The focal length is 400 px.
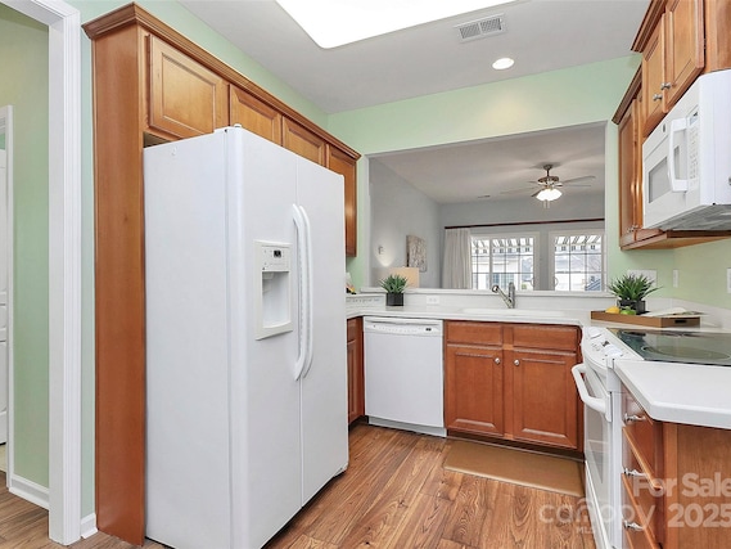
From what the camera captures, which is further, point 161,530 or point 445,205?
point 445,205

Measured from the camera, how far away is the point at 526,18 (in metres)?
2.38

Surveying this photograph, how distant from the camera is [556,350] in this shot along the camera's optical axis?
2.49 metres

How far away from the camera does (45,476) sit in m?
1.94

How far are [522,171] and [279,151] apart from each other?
15.1 feet

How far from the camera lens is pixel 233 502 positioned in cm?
152

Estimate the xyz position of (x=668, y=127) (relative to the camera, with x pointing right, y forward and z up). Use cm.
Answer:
(110, 149, 53)

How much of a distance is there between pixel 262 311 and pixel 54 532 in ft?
4.41

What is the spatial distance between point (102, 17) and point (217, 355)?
59.4 inches

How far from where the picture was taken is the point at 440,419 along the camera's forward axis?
2.78 metres

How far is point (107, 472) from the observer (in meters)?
1.73

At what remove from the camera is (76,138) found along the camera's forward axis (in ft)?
5.58

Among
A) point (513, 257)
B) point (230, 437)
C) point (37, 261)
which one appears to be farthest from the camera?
point (513, 257)

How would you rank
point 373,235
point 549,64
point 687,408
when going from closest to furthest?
point 687,408 → point 549,64 → point 373,235

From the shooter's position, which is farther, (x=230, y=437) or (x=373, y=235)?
(x=373, y=235)

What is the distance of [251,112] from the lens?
2303mm

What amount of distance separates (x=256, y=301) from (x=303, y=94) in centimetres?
243

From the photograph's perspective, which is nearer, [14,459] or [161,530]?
[161,530]

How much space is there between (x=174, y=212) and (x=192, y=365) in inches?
24.7

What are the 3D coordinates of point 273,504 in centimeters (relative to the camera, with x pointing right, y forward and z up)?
(-39, 167, -97)

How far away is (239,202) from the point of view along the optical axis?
1514 millimetres

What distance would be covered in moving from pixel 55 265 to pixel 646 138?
2770 mm

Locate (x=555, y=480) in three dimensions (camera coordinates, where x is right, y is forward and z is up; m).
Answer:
(1.06, 2.27, -1.15)
